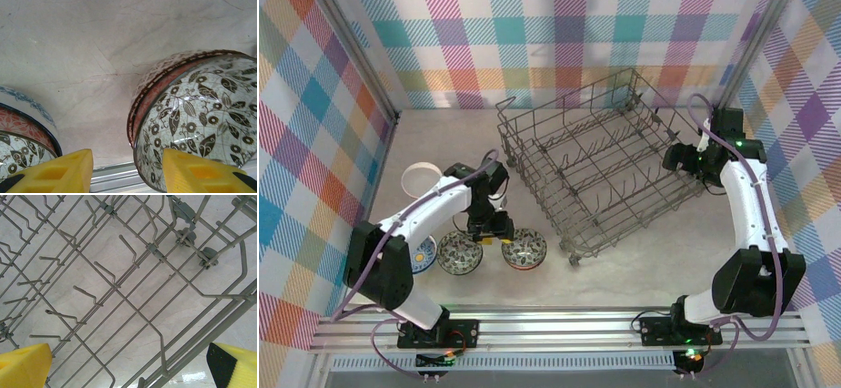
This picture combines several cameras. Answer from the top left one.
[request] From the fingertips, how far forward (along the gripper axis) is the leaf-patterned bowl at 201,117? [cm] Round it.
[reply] 6
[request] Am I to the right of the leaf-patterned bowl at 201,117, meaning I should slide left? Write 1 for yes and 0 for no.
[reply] 0
